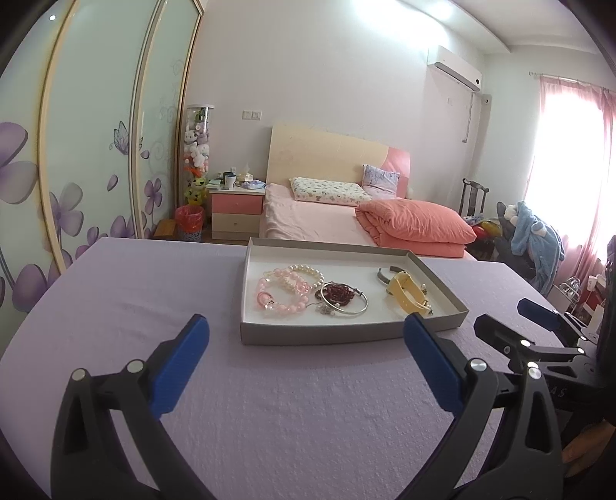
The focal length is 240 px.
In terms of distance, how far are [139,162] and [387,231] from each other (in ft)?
5.267

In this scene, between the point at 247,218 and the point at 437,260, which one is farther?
the point at 247,218

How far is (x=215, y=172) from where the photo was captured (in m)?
2.032

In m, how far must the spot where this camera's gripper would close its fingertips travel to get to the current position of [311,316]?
0.176

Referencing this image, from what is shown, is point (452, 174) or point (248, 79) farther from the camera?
point (452, 174)

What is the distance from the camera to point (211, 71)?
1.568 m

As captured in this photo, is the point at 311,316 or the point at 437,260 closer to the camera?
the point at 311,316

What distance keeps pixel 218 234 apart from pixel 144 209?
2.375 ft

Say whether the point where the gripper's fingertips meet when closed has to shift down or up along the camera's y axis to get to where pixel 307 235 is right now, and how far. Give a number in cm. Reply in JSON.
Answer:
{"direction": "up", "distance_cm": 11.7}

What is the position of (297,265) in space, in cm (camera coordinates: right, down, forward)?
(-1.7, 2.4, 39.4)

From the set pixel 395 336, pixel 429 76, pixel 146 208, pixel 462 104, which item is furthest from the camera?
pixel 462 104

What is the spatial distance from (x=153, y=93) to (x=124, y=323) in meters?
1.667

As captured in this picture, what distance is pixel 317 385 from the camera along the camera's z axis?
209 mm

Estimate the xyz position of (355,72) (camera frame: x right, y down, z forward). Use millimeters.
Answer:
(472, -1771, 1810)

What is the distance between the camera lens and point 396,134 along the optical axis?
7.173ft

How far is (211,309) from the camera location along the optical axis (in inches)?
10.95

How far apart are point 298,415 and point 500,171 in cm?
318.2

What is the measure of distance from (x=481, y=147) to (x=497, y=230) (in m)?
1.386

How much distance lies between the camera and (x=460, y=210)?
7.485 ft

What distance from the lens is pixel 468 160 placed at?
2474mm

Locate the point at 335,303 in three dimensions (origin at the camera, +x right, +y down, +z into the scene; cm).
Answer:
(4.0, 7.4, 32.7)

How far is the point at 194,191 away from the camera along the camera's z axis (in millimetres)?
1868

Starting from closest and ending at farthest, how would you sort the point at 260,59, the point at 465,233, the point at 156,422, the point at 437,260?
1. the point at 156,422
2. the point at 437,260
3. the point at 465,233
4. the point at 260,59

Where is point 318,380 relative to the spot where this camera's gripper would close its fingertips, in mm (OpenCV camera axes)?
(11, 97, 84)

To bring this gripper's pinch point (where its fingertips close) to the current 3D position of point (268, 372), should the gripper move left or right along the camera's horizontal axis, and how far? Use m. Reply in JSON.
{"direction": "left", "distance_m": 0.039}

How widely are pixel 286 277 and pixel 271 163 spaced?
1.910 meters

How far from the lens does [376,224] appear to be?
1.428 m
